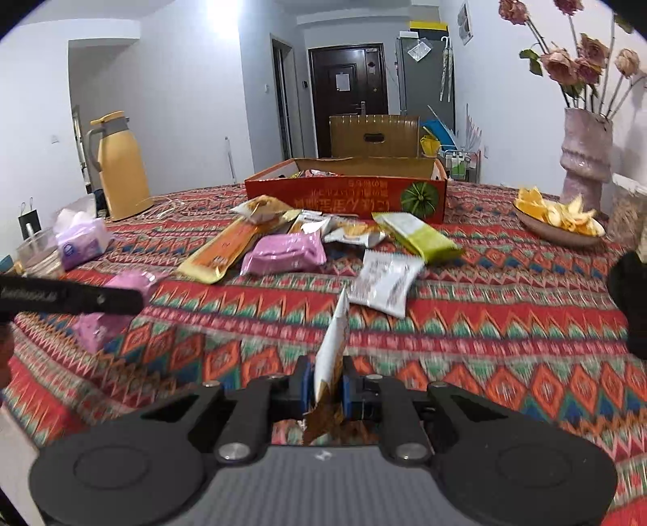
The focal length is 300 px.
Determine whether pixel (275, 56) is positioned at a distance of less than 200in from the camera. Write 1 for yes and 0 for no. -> 1
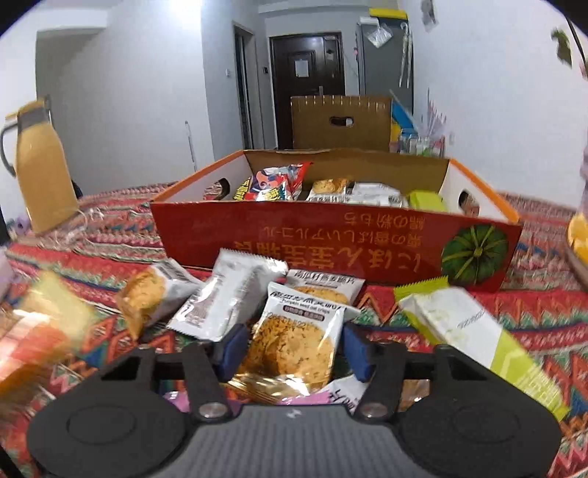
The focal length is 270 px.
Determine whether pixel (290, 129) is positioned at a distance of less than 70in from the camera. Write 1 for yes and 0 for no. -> 0
